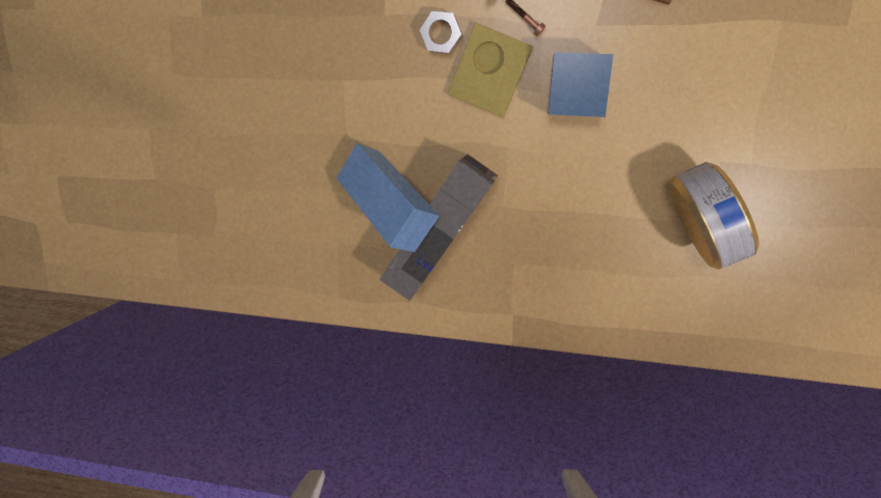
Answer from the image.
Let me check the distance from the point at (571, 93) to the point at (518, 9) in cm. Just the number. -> 9.1
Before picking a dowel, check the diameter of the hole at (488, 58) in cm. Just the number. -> 2.7
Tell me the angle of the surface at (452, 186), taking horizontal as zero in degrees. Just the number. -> 0
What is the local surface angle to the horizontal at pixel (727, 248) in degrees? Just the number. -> 23
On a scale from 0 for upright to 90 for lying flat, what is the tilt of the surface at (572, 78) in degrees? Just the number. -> 90
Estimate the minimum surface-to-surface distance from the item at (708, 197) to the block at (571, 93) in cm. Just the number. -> 7.6
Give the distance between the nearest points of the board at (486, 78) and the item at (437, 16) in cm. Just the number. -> 0.6
